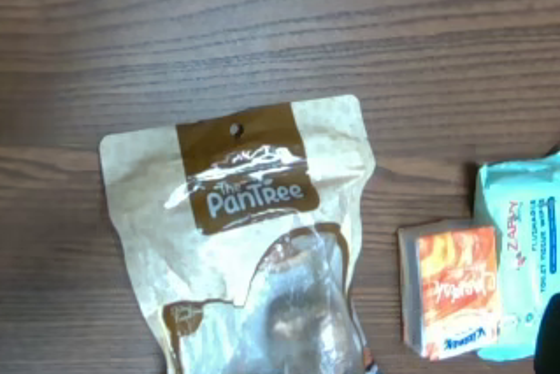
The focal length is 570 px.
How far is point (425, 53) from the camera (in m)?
0.353
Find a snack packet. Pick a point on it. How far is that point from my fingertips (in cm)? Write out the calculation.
Where the fingertips would meet: pixel (218, 326), depth ≈ 9.5 cm
Snack packet: pixel (232, 187), depth ≈ 31.0 cm
Forward = object depth - fingertip depth = 31.0 - 9.5 = 21.5 cm
Right of the fingertips ≈ 0.5 cm
Down from the fingertips ≈ 0.0 cm
Straight-line distance = √(forward² + right² + down²) = √(21.5² + 0.5² + 0.0²) = 21.5 cm
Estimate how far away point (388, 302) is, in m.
0.356
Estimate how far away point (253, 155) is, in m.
0.317
